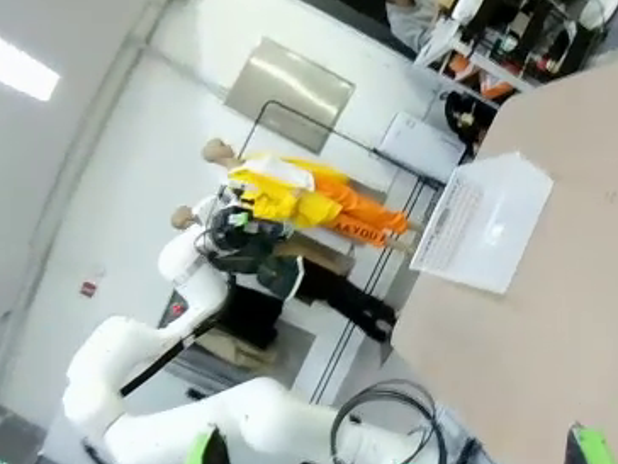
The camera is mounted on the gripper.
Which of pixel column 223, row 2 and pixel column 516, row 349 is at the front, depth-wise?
Pixel column 516, row 349
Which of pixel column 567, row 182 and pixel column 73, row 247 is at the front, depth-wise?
Pixel column 567, row 182
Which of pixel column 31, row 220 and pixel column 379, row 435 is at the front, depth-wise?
Pixel column 379, row 435
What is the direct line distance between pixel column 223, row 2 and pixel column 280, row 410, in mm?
3981 millimeters
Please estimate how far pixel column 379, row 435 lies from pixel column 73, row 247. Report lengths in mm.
3938 millimeters
